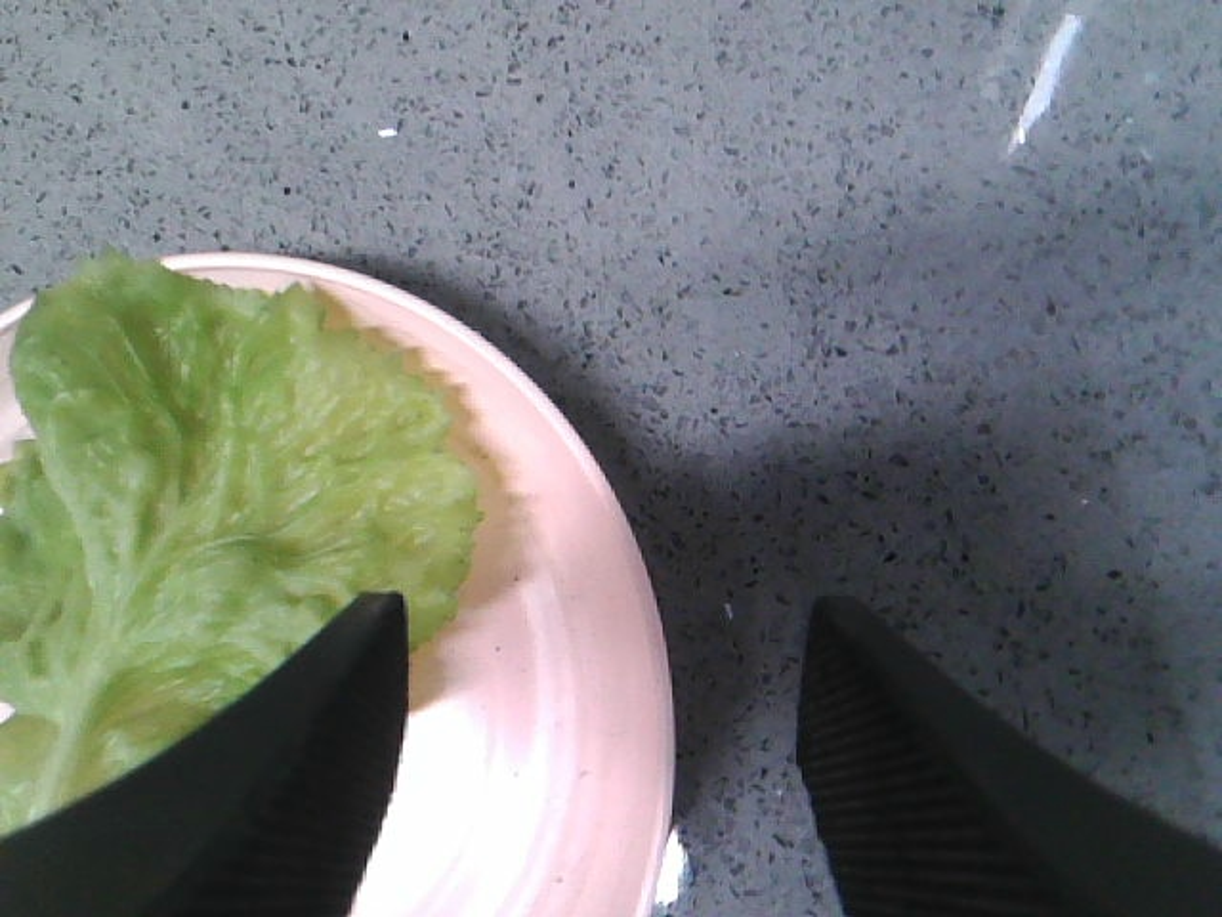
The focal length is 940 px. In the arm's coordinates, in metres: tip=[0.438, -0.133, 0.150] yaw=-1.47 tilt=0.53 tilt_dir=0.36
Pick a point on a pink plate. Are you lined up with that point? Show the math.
Pink plate: at (537, 772)
Where the gripper would land: (651, 629)
Error right in the picture ≈ -0.024 m
Error up in the picture ≈ -0.030 m
Picture right, in the arm's axes = (cos(yaw), sin(yaw)) = (cos(-1.47), sin(-1.47)) = (0.101, -0.995)
Picture up, in the arm's axes = (-sin(yaw), cos(yaw)) = (0.995, 0.101)
Move = error right × picture right + error up × picture up = -0.024 × (0.101, -0.995) + (-0.030) × (0.995, 0.101) = (-0.032, 0.021) m
Target = tip + move = (0.438, -0.133) + (-0.032, 0.021) = (0.406, -0.112) m
Distance to move = √((-0.032)² + 0.021²) = 0.038 m
Lined up (within 0.02 m)? 0.038 ≥ 0.02, so no
